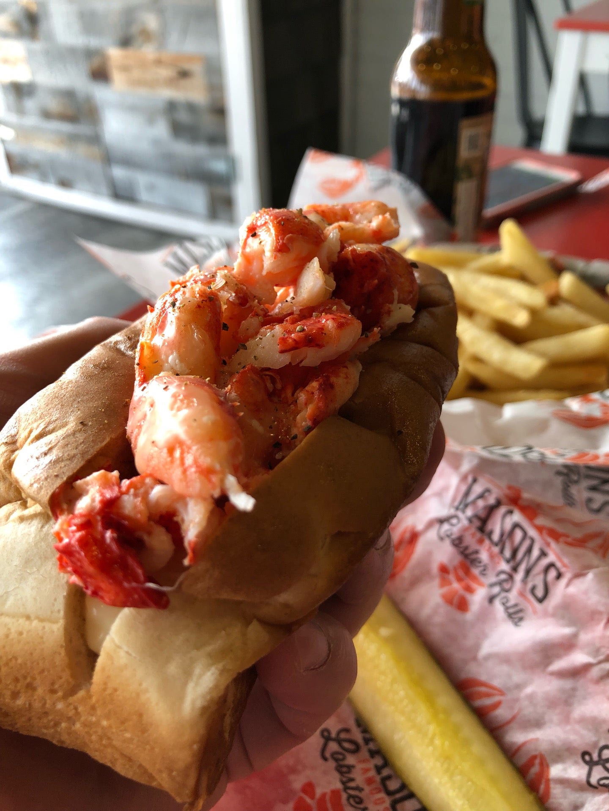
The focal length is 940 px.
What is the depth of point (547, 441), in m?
0.48
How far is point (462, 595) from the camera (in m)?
0.47
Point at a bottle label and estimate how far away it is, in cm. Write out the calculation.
Location: (470, 172)
Endpoints: (462, 239), (477, 116)
Size in pixels = sqrt((477 - 462)**2 + (239 - 116)**2) = 124 px
Actual size ~ 8.0 cm
Depth = focal length * actual size / size in pixels = 940 * 8.0 / 124 = 60.6 cm
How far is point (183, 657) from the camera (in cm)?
31.9
